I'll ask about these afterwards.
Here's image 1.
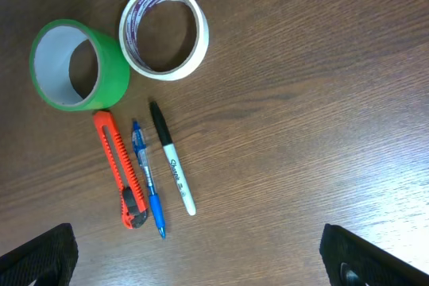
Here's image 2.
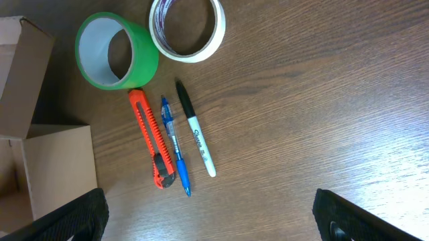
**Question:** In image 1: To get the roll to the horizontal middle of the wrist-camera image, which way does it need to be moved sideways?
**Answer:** right

